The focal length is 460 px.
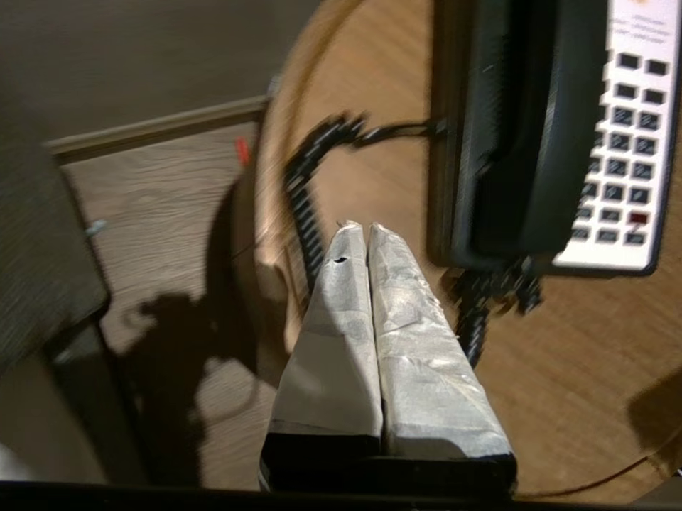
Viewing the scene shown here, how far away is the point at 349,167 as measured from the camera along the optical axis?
0.272 meters

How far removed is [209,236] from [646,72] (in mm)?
652

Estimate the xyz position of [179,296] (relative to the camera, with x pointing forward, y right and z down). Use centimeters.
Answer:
(76.8, -27.2, 6.9)

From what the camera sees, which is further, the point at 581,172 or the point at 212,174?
the point at 212,174

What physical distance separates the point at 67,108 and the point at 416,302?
1.992ft

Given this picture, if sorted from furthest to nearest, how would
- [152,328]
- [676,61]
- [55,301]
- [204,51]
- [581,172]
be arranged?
[152,328]
[204,51]
[55,301]
[676,61]
[581,172]

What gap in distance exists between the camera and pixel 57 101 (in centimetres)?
52.7

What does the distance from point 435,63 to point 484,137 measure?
2.85 inches

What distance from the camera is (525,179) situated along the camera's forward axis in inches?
9.11

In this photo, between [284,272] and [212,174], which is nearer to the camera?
[284,272]

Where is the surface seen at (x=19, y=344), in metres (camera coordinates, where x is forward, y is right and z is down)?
(0.283, -0.205, 0.057)

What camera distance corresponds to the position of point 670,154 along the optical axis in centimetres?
29.1

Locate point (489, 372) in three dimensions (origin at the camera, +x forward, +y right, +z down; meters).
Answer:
(0.297, 0.095, 0.075)

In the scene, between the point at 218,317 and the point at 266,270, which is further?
the point at 218,317

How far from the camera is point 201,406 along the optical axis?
78.7cm

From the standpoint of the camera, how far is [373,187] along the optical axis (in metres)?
0.276

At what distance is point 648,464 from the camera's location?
12.93 inches

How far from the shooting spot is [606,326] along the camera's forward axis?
0.328m

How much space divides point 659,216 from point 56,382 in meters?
0.520

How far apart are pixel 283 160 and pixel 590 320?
23.6 cm

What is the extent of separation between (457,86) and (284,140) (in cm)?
10.1

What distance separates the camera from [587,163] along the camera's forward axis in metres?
0.233

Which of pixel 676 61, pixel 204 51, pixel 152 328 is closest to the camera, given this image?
pixel 676 61
